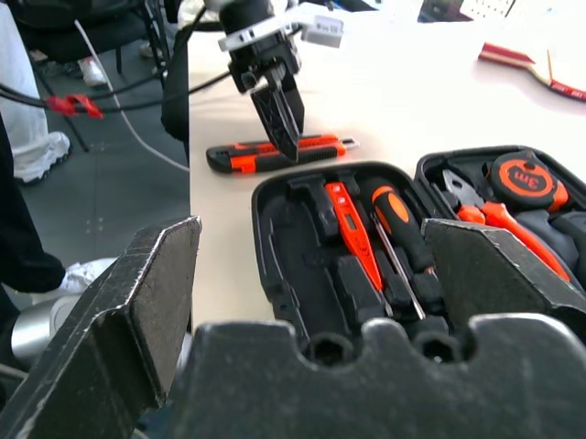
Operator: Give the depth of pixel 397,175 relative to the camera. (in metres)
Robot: 0.307
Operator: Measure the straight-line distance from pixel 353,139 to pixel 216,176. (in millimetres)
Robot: 144
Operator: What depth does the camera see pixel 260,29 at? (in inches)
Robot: 11.0
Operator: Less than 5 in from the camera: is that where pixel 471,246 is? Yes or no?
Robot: Yes
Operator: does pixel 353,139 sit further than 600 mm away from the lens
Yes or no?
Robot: No
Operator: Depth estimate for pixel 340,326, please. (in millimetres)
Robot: 226
